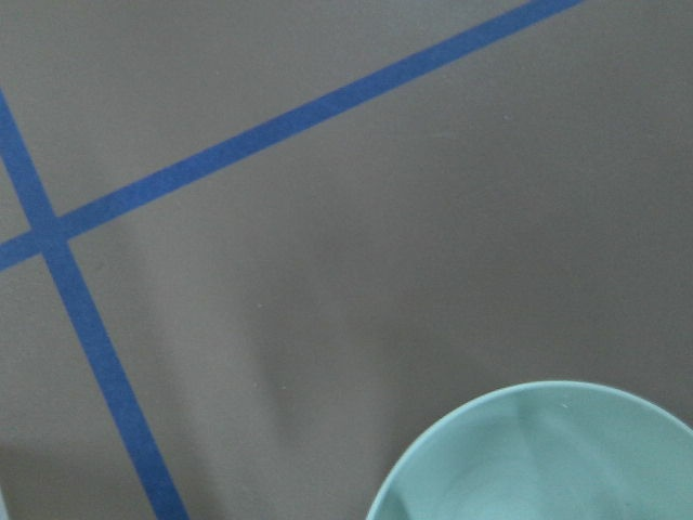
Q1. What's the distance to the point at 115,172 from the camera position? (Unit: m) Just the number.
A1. 0.193

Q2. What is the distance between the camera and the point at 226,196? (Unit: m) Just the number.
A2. 0.193

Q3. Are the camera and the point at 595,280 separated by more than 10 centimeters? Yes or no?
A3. Yes.

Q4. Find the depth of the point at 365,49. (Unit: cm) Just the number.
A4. 20.5

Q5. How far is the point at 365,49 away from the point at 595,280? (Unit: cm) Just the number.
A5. 12.9

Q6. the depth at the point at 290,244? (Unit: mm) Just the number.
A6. 191

